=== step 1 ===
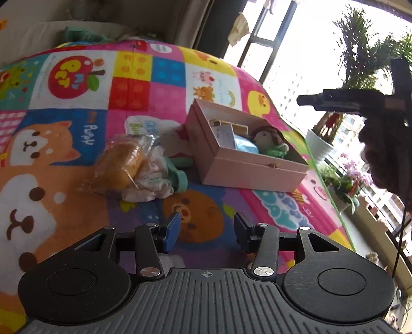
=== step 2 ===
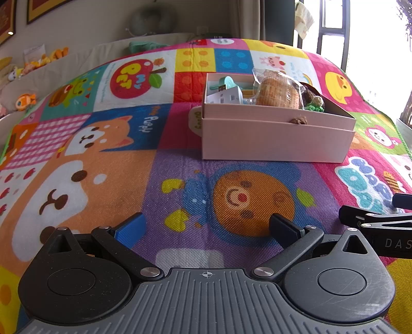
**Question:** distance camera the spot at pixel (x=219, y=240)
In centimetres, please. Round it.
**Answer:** roughly 14 centimeters

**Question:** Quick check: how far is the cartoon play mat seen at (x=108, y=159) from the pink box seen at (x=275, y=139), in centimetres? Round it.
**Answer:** roughly 21 centimeters

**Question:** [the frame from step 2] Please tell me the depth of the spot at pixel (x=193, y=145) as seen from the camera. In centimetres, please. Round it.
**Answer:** roughly 25 centimeters

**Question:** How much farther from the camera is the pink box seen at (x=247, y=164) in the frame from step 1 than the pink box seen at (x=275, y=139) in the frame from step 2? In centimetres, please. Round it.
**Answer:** 7 centimeters

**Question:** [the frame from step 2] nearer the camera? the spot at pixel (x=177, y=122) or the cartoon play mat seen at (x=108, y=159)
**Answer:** the cartoon play mat seen at (x=108, y=159)

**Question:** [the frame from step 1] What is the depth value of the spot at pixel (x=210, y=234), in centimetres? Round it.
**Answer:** roughly 22 centimeters

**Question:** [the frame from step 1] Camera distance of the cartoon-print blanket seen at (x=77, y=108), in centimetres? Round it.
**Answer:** roughly 33 centimeters

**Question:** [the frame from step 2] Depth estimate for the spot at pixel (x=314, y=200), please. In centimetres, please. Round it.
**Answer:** roughly 17 centimeters

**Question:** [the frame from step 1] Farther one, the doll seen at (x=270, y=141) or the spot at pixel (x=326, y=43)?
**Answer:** the spot at pixel (x=326, y=43)

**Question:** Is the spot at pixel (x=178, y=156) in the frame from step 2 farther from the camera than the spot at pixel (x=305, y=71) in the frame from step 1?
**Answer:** nope

